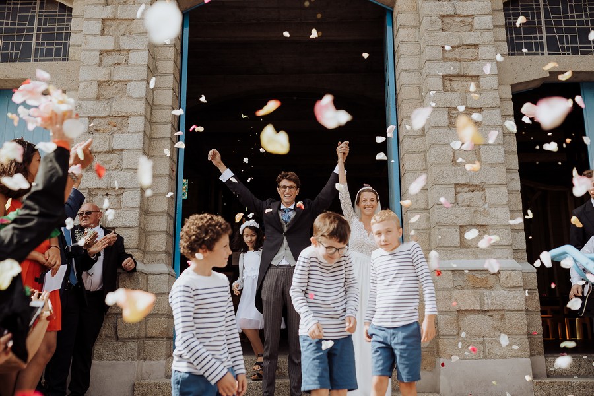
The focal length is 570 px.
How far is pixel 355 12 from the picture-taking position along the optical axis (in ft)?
27.7

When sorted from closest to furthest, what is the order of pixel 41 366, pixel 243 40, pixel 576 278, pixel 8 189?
1. pixel 8 189
2. pixel 41 366
3. pixel 576 278
4. pixel 243 40

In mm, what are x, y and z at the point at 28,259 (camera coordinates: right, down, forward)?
(-1657, 377, 3492)

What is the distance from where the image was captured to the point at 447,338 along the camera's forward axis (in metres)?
5.09

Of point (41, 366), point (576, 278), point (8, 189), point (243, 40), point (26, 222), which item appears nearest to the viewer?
point (26, 222)

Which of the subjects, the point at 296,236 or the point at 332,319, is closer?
the point at 332,319

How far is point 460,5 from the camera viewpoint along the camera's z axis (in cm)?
594

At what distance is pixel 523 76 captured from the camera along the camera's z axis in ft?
19.8

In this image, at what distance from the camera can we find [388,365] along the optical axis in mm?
3732

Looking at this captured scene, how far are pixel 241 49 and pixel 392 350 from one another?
7267 millimetres

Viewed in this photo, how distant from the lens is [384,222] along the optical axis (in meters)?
3.83

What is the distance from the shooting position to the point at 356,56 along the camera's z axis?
10.1 metres

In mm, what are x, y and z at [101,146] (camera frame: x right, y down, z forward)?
(-1959, -512, 5660)

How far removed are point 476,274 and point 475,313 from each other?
0.36m

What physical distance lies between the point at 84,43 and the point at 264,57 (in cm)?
452

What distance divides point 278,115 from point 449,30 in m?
7.09

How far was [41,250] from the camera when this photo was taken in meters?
3.65

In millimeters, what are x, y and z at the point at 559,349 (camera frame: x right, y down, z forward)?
(3256, 1880, 7016)

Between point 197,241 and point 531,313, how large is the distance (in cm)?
386

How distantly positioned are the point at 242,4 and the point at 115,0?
262cm

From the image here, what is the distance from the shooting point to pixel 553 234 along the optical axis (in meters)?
14.4

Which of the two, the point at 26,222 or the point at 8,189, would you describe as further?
the point at 8,189

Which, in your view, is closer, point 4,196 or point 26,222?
point 26,222
